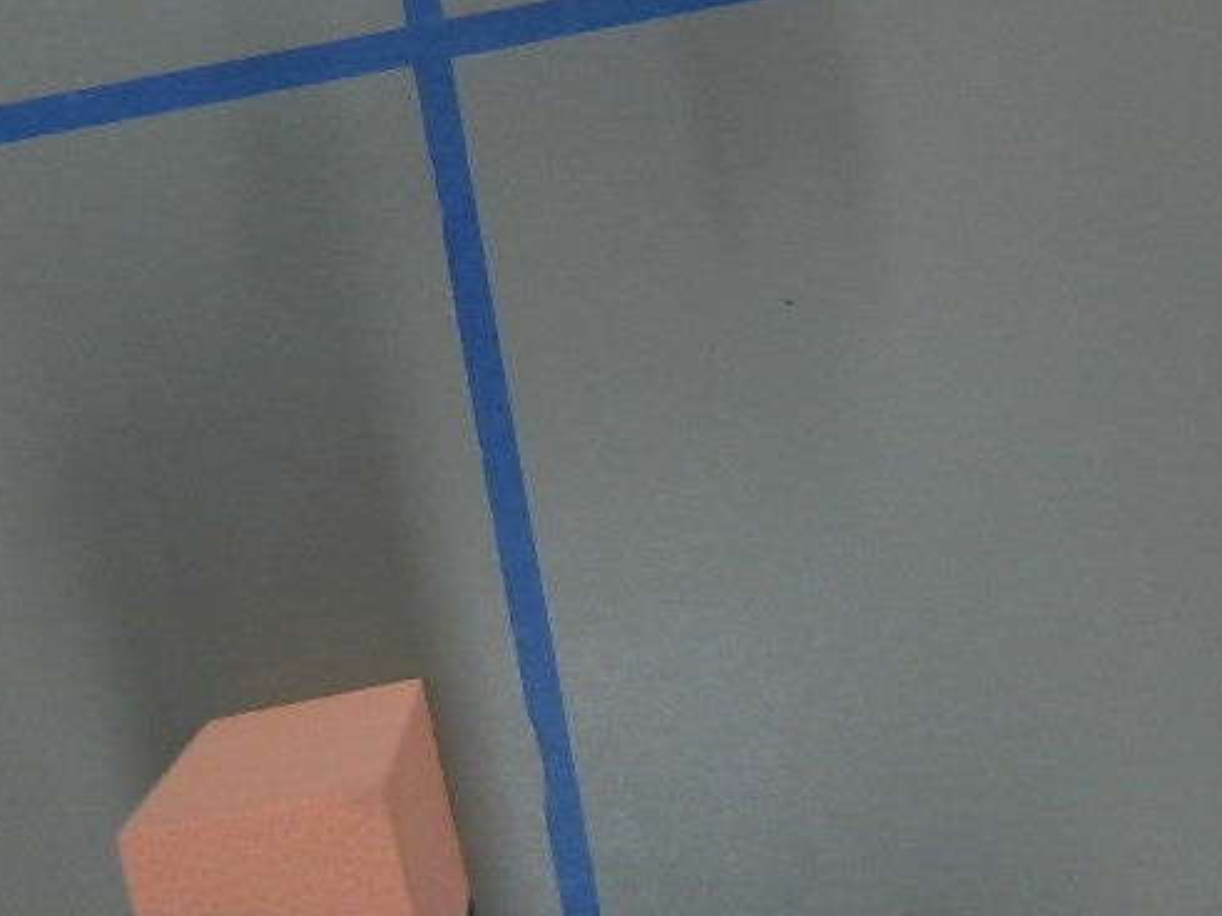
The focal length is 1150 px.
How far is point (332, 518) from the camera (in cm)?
31.3
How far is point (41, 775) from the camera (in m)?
0.320
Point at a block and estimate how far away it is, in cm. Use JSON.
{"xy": [302, 810], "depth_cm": 25.0}
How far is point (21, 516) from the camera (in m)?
0.316
